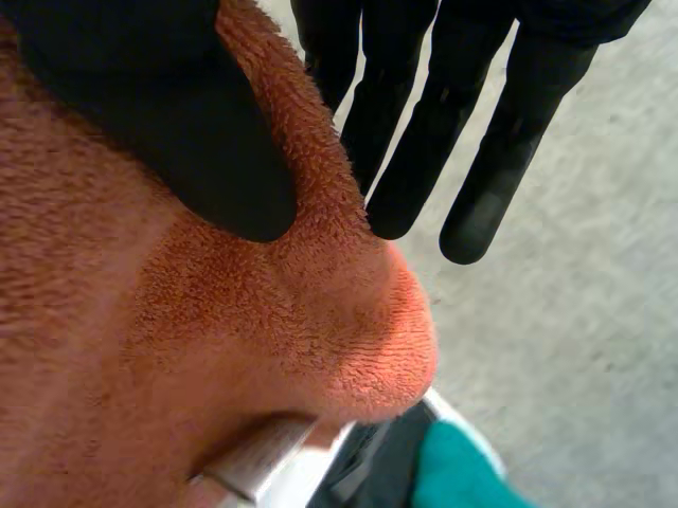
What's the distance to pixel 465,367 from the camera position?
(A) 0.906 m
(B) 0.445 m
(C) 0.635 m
(C) 0.635 m
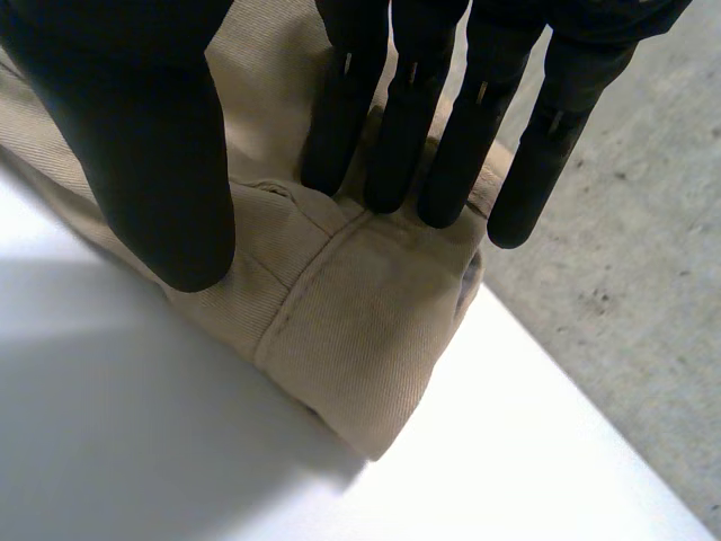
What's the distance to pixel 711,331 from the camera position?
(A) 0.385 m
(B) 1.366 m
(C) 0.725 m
(A) 0.385 m
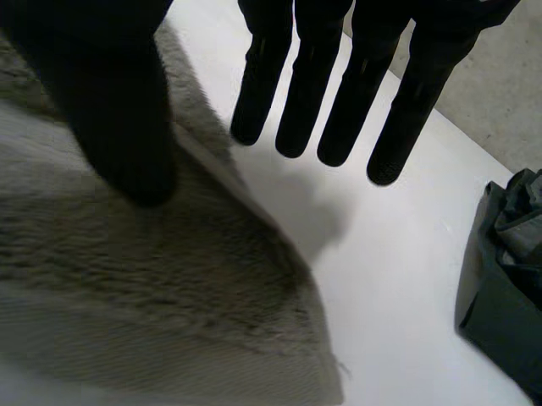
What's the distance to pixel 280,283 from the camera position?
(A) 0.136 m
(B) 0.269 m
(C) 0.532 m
(A) 0.136 m
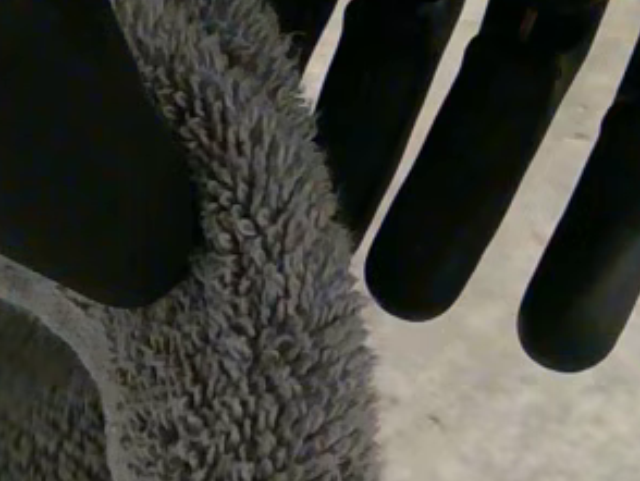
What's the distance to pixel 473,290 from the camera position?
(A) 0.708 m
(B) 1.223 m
(A) 0.708 m
